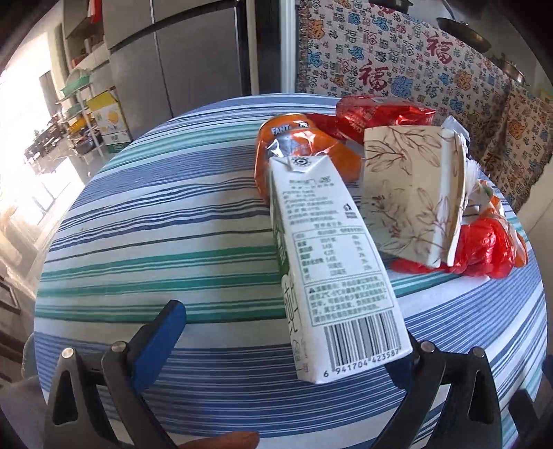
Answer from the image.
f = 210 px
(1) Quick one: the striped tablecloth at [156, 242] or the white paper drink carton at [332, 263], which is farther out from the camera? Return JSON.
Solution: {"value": "striped tablecloth"}
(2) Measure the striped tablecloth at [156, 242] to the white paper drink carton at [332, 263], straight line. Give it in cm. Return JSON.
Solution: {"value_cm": 12.8}
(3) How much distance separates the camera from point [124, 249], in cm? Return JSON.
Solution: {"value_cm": 13.8}
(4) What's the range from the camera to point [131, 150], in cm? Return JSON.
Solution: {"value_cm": 23.4}
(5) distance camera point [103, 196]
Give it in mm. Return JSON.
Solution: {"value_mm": 178}
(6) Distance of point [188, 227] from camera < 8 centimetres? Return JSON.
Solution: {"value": false}
